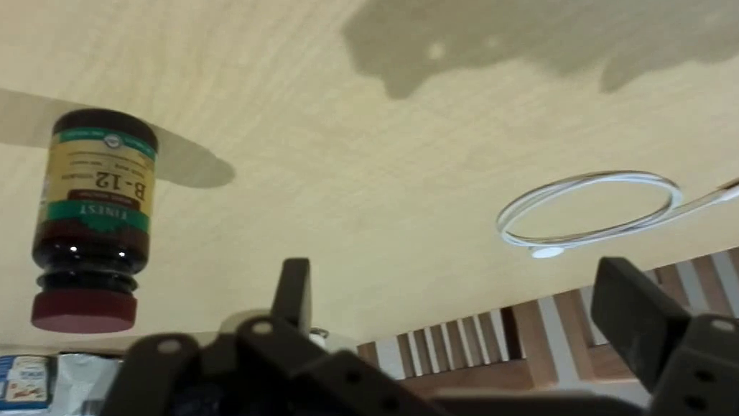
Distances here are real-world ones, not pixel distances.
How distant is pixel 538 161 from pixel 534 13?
5.22 inches

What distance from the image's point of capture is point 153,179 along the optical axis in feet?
0.840

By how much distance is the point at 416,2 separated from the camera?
0.656 ft

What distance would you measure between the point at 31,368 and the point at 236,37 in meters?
0.752

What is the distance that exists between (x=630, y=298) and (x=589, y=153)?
0.204m

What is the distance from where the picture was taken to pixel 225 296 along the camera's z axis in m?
0.542

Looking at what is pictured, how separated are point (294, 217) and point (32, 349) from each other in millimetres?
558

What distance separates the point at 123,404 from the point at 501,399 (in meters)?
0.066

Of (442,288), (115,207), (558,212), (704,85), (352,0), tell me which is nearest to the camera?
(352,0)

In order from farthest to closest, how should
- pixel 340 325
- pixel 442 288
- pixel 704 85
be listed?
pixel 340 325 → pixel 442 288 → pixel 704 85

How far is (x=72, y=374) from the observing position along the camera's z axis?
2.477 ft

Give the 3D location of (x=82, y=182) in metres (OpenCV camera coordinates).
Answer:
(-0.123, -0.011, 0.224)

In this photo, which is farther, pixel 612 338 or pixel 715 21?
pixel 715 21

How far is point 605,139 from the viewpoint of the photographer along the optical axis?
311 millimetres

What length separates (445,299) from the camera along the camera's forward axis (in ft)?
2.129

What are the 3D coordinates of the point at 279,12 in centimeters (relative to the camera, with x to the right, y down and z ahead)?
(-3.4, -7.3, 19.8)

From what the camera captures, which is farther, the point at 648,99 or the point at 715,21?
the point at 648,99

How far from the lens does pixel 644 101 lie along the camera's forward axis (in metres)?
0.279

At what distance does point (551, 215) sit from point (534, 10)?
0.236 m

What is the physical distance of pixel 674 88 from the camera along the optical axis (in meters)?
0.269

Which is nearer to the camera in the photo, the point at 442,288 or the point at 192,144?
the point at 192,144

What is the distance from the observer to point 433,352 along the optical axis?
41.32 inches

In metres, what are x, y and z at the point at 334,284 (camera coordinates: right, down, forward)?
(-0.037, 0.080, 0.542)
